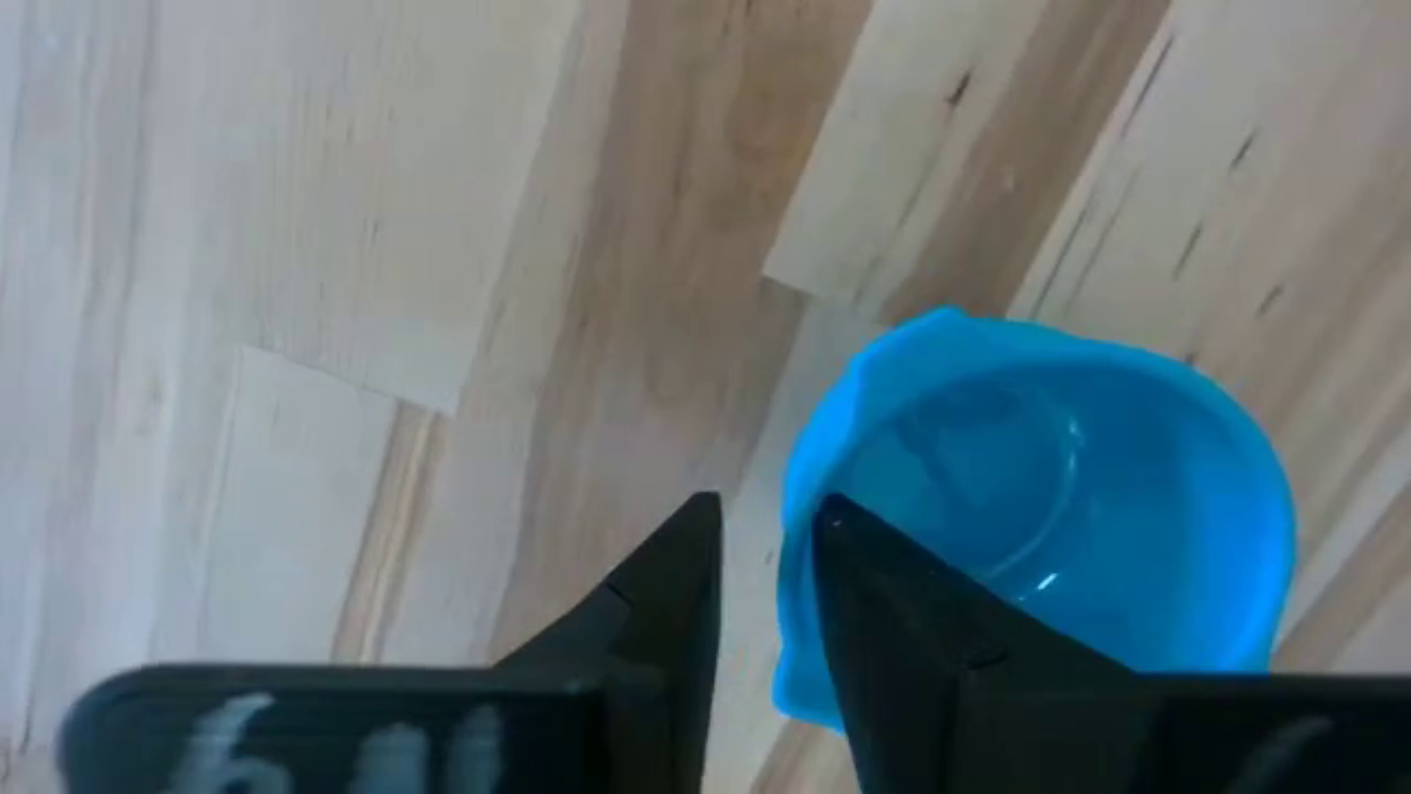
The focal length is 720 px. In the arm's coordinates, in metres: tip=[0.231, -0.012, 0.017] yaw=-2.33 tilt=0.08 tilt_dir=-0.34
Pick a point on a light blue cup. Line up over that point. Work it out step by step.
Light blue cup: at (1037, 519)
Spot straight below the gripper: (768, 455)
Error right in the image ~ 0.052 m
Error up in the image ~ -0.011 m
Image right, in the arm's axes = (cos(yaw), sin(yaw)) = (cos(-2.33), sin(-2.33)) = (-0.688, -0.725)
Image up, in the arm's axes = (-sin(yaw), cos(yaw)) = (0.725, -0.688)
Move = error right * image right + error up * image up = 0.052 * (-0.688, -0.725) + (-0.011) * (0.725, -0.688) = (-0.044, -0.030) m
Goal = tip + move = (0.231, -0.012) + (-0.044, -0.030) = (0.187, -0.042) m
Length of the move = sqrt((-0.044)**2 + (-0.030)**2) = 0.053 m
Lined up before moving (within 0.02 m)? 0.053 >= 0.02, so no
